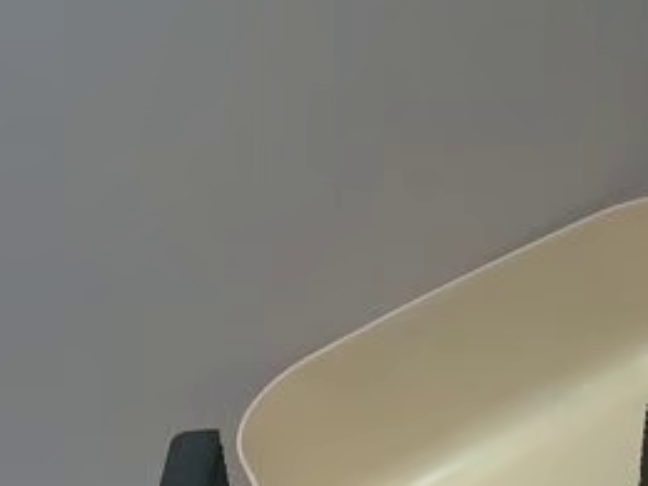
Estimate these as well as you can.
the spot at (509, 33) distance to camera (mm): 403
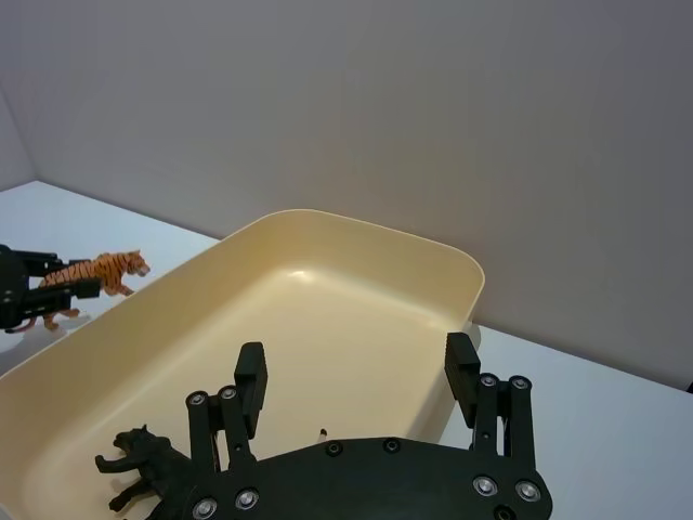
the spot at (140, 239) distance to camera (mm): 582
